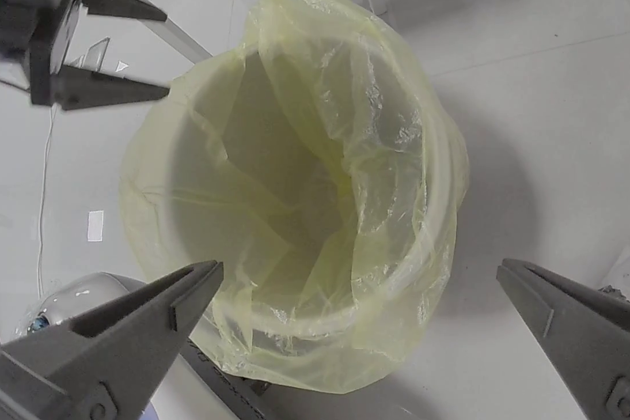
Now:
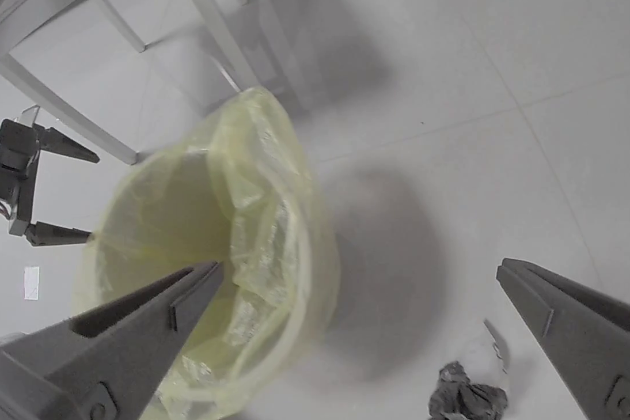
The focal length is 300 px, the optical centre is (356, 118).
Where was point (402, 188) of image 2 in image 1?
[542, 101]
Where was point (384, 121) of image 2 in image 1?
[515, 31]
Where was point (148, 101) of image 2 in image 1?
[236, 20]
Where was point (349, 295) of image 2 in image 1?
[491, 215]
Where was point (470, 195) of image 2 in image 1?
[610, 111]
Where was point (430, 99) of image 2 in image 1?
[559, 12]
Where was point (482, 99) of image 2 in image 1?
[610, 16]
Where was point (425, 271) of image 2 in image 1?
[570, 189]
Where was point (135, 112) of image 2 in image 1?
[221, 32]
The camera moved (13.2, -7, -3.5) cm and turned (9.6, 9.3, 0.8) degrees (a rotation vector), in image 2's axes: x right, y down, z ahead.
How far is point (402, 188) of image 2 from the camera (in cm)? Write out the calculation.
In image 1: (542, 101)
Lens distortion: too large to triangulate
Estimated depth ≈ 46.8 cm
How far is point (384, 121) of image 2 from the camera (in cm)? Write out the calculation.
In image 1: (515, 31)
Lens distortion: too large to triangulate
Estimated depth ≈ 53.4 cm
